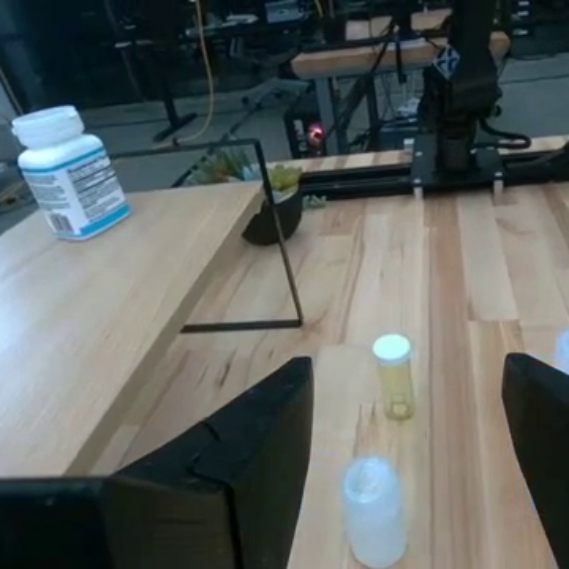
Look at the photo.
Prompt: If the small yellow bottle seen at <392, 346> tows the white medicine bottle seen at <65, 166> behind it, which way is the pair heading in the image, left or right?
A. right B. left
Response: A

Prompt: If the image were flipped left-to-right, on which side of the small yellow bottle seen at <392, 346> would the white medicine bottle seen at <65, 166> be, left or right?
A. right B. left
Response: A

